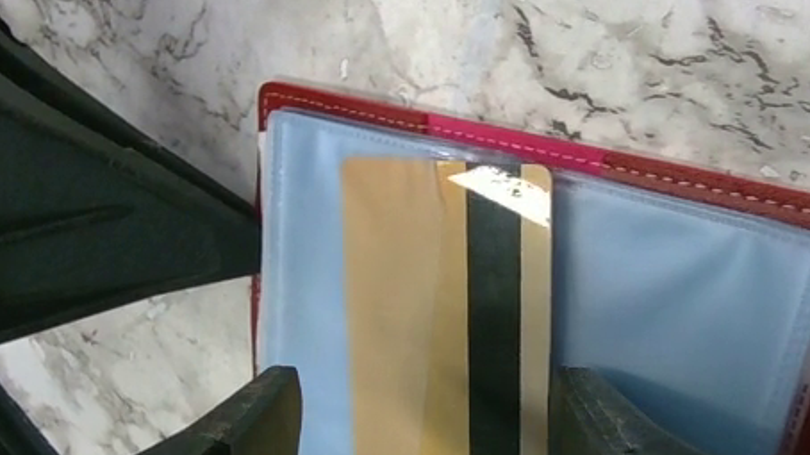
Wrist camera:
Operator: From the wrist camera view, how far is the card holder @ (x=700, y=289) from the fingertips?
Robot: about 0.054 m
